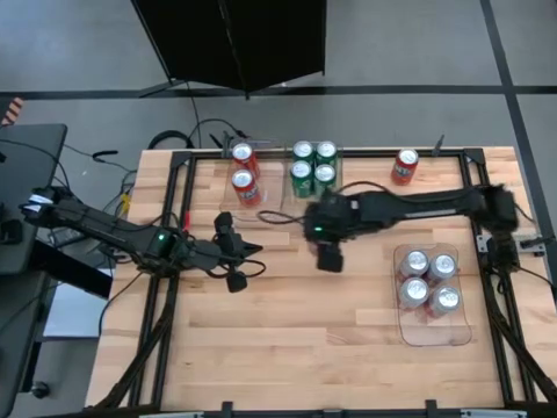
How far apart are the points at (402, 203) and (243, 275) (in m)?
0.397
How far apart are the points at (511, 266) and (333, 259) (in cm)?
44.9
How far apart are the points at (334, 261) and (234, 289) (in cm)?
23.5
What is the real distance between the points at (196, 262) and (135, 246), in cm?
13.6
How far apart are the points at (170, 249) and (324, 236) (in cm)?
32.9
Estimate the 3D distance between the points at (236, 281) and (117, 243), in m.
0.294
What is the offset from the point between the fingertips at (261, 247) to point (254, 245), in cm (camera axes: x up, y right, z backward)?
0.8, -1.4, 1.8
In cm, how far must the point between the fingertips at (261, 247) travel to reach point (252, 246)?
3.1
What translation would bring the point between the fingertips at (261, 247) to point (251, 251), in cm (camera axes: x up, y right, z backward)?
-0.5, -2.0, 3.2
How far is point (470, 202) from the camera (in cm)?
66.1
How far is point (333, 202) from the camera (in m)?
0.866
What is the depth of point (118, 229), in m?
0.748
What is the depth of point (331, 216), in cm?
72.7
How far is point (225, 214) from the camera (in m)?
0.876
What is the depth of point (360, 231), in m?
0.706
